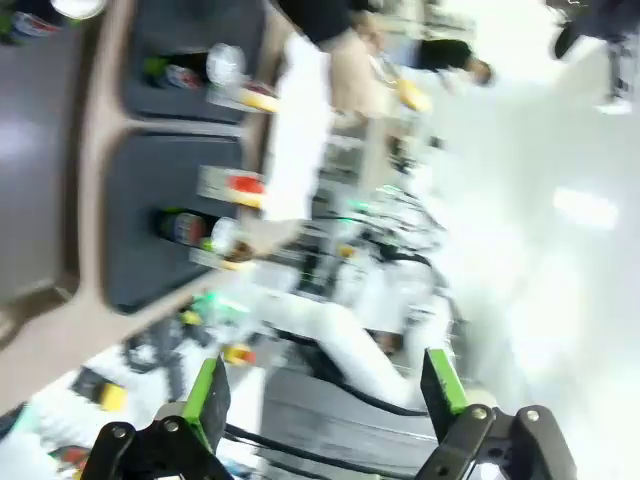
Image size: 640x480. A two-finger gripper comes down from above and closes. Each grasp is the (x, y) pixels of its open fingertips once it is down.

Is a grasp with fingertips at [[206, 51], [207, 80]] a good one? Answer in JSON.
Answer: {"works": false, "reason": "too_narrow"}

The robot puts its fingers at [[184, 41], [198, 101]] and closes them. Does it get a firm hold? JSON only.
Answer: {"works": true}

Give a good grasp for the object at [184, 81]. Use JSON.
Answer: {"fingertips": [[203, 95], [206, 38]]}

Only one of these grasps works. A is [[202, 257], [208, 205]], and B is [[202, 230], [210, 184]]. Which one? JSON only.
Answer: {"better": "A", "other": "finger_hits_object"}

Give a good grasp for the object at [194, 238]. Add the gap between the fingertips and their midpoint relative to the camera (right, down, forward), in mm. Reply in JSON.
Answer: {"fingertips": [[199, 255], [213, 207]], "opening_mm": 70, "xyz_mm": [-158, -18, 491]}

